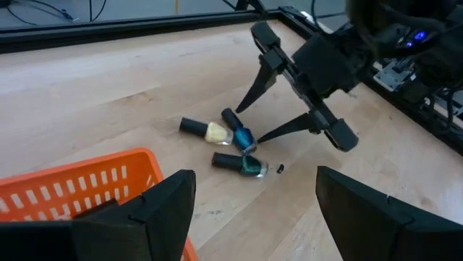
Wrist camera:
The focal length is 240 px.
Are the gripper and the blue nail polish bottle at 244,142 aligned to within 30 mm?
No.

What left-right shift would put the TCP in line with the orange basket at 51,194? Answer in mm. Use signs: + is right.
-134

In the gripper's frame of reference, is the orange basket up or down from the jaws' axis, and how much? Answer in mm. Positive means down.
37

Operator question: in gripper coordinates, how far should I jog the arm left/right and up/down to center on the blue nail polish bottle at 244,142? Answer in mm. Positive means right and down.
[3, 51]

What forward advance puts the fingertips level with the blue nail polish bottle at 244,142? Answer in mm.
163

